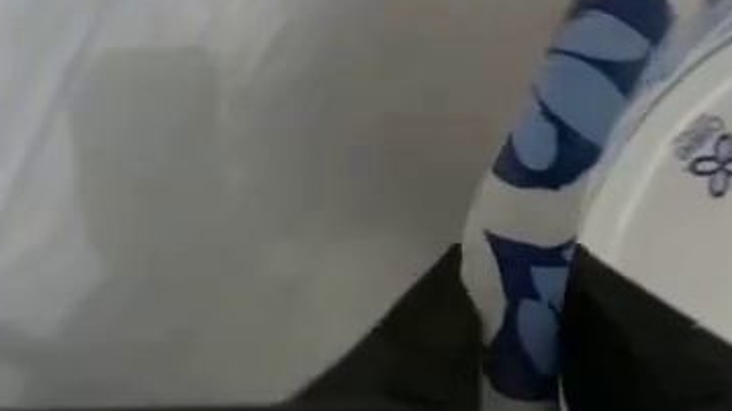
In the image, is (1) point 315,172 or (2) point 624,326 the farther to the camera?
(1) point 315,172

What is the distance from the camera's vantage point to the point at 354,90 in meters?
0.142

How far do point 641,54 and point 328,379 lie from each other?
0.047 m

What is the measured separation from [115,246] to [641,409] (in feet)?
0.396

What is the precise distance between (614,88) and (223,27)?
0.295ft

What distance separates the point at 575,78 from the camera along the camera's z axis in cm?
7.0

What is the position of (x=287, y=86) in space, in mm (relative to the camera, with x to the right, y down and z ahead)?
(-16, -25, 141)

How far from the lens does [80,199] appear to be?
0.486 ft

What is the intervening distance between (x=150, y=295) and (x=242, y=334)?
0.073 feet

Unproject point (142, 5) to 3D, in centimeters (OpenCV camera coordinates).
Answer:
(-4.3, -3.9, 13.4)

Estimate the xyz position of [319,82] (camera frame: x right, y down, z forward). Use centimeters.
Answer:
(-0.9, -2.6, 14.1)

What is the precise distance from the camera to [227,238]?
0.502ft

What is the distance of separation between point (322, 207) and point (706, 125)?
0.276 feet

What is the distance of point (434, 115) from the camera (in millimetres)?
145

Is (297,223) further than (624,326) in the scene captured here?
Yes

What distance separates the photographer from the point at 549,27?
13.9 cm

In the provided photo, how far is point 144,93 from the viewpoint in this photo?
140 millimetres

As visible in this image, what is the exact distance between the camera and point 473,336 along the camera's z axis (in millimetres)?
75

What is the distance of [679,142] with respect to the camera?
0.127m

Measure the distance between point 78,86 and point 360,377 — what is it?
102 millimetres
